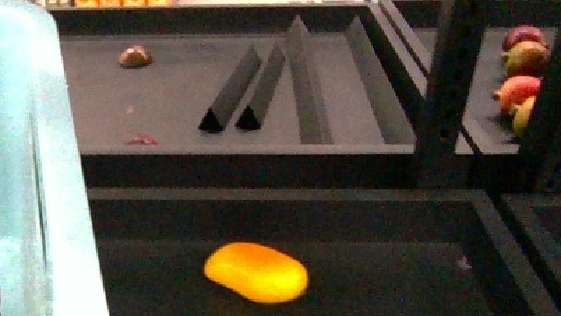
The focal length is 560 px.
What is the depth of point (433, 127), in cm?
71.3
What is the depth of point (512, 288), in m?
0.61
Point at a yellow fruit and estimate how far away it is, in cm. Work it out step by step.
Position in the image: (263, 273)
Endpoints: (217, 252), (301, 294)
Span in the image = sqrt((301 - 217)^2 + (294 - 252)^2) = 94 px
True span: about 11.0 cm
Distance = focal length * true span / span in the image = 560 * 11.0 / 94 = 65.5 cm
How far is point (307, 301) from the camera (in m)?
0.65
